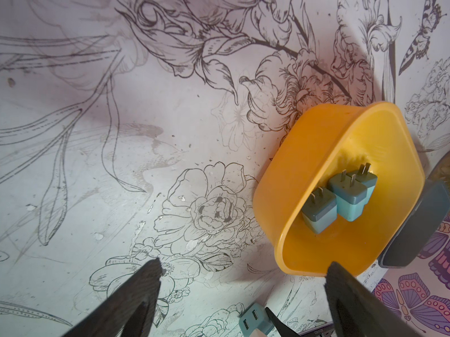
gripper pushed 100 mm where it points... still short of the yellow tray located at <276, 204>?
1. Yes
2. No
2
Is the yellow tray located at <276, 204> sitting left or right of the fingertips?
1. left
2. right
2
